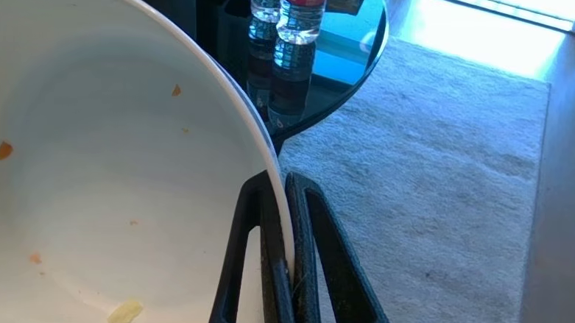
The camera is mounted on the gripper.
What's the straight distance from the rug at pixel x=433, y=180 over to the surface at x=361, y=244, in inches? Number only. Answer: 11.9
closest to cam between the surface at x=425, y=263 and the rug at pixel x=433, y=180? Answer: surface at x=425, y=263
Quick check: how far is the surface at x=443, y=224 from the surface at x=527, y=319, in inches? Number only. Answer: 10.2
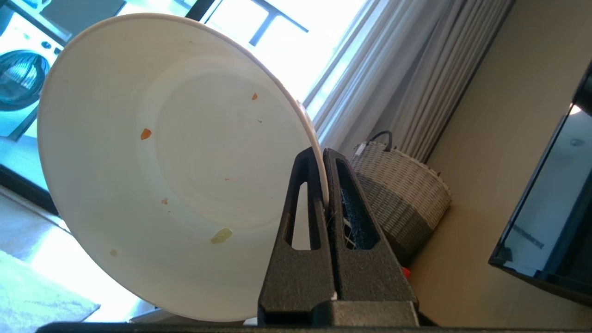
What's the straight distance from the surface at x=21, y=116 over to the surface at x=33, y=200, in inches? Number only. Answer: 21.7
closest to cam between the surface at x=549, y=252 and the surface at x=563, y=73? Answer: surface at x=549, y=252
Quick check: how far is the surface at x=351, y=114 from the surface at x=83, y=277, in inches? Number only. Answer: 54.9
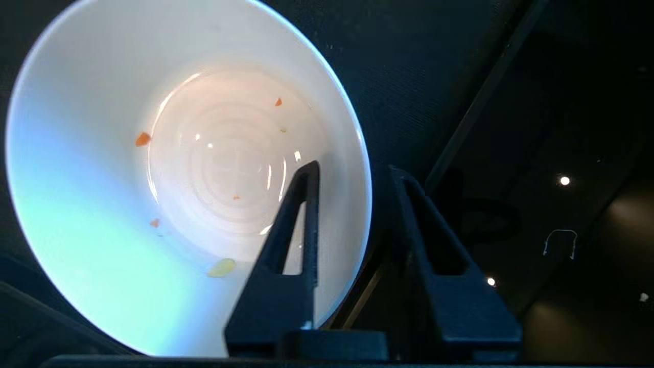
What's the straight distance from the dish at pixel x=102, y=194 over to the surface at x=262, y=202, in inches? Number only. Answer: 2.7
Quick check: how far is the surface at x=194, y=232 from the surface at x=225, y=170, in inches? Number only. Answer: 1.4
